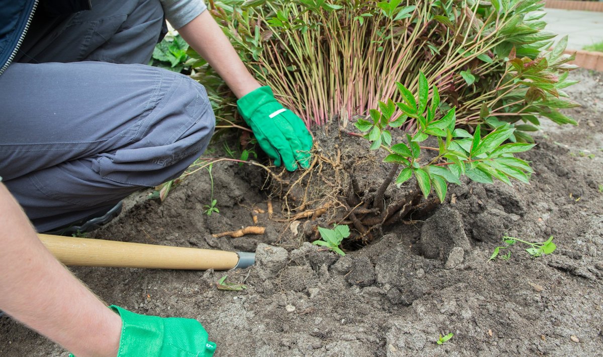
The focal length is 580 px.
Q: How much distance separates the camera from the green gardening glove @ 276,128? Use cm.
A: About 117.8 centimeters.
Q: Quick one: the garden spade handle @ 141,254 nearer the lens than the plant root @ 241,232? Reply YES or NO.
A: YES
Q: Pixel 17,9 is how far from the camera? Use cm.
A: It's 79.1 centimeters away.
